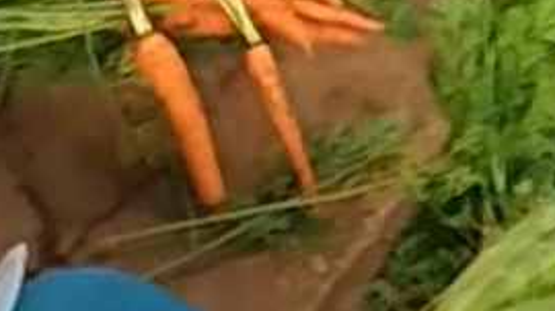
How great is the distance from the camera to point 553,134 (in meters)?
0.720

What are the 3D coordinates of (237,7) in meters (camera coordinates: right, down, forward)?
(-0.020, -0.075, 0.690)

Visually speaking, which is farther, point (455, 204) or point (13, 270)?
point (455, 204)

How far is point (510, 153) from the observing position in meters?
0.720

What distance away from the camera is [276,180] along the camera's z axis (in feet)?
2.272

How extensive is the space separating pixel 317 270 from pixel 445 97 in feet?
0.378

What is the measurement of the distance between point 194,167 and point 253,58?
0.063m

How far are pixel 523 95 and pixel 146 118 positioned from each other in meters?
0.199

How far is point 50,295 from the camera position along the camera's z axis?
563 millimetres

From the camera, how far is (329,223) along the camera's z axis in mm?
681

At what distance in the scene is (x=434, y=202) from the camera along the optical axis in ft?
2.311

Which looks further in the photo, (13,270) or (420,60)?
(420,60)

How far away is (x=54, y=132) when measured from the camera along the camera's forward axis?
0.723 m

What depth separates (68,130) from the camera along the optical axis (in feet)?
2.369

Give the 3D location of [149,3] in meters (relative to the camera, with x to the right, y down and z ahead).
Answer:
(-0.067, -0.079, 0.709)

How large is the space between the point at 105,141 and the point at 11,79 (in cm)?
6.2

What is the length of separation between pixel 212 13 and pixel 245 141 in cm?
7.3

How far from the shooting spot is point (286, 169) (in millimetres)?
694

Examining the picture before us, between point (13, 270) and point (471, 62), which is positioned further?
point (471, 62)

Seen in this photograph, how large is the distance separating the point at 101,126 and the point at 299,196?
116 millimetres

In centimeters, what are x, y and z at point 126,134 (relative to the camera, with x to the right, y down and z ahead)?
(-7.9, -1.1, 70.9)
